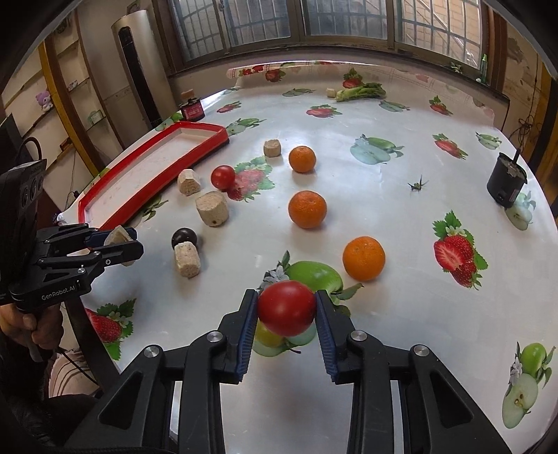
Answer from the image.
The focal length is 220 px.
[request] Say the depth of the red tomato at column 286, row 307. Answer in inches.
[reply] ~3.9 in
[request] How far is it from the red tomato at column 286, row 307 over to pixel column 429, row 317 in inches?
[reply] ~5.1 in
[request] Estimate how far from the lens pixel column 209, row 237 is. Answer in inches.
[reply] ~8.6 in
[request] Can you tell how far pixel column 287, row 139 is from the camera in inches?
[reply] ~12.7 in
